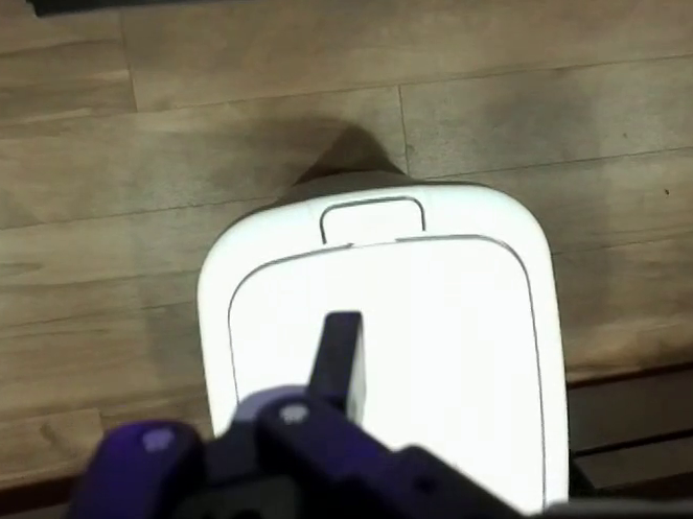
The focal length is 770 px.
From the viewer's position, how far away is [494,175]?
1205 mm

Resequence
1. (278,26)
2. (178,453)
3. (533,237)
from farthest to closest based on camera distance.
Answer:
(278,26), (533,237), (178,453)

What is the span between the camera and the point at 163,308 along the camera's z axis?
123.9cm

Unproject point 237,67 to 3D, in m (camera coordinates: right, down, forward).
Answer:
(-0.161, -0.290, 1.183)

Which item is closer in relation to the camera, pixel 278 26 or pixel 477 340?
pixel 477 340

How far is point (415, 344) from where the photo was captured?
25.61 inches

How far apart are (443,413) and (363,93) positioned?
2.164 ft

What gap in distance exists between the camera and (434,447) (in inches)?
26.06

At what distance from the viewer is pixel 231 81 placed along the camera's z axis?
3.893 feet

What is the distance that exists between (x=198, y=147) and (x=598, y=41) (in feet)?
2.11

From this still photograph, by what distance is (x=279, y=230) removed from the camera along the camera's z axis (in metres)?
0.64

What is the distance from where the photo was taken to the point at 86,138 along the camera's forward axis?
47.22 inches

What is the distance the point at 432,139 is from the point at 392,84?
10.4 centimetres

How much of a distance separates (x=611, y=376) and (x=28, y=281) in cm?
94.5

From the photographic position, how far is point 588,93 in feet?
3.89

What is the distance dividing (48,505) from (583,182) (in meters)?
1.01

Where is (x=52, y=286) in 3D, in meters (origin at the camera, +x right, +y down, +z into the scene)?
(-0.446, 0.042, 1.233)

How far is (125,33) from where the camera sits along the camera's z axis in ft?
3.86

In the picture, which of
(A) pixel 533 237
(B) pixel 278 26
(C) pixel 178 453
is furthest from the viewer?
(B) pixel 278 26

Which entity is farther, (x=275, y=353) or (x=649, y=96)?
(x=649, y=96)

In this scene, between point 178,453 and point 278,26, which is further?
point 278,26

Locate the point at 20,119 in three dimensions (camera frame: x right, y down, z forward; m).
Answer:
(-0.476, -0.206, 1.194)

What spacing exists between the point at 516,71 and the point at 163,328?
68.6 centimetres
